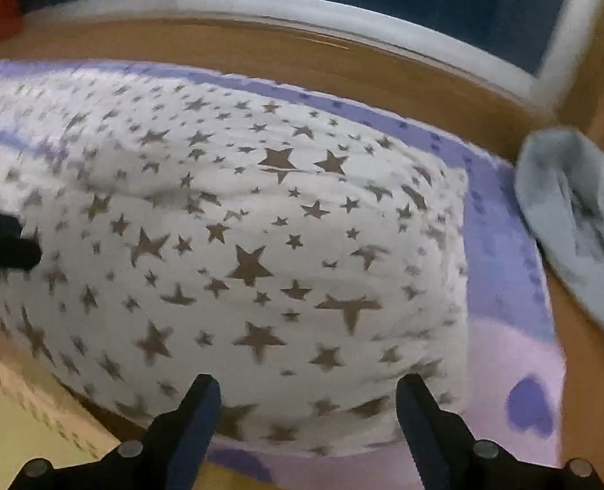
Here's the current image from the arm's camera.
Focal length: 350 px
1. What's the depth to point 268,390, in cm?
15.1 centimeters
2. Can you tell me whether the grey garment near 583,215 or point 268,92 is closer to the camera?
the grey garment near 583,215
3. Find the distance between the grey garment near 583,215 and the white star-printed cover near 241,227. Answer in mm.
354 millimeters
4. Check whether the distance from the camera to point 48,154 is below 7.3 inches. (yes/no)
no
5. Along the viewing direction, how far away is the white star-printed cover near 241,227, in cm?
22.3 centimeters
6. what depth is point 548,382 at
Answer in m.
0.179 meters
